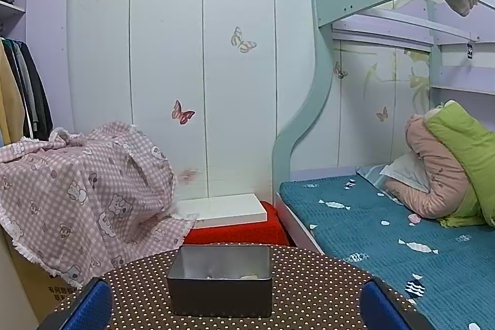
Would turning the camera left reduce the error in centring the pink checked cloth at (x=86, y=198)?
yes

Were the photo reflected across its vertical midline, where would the pink checked cloth at (x=86, y=198) end up, right or left?
right

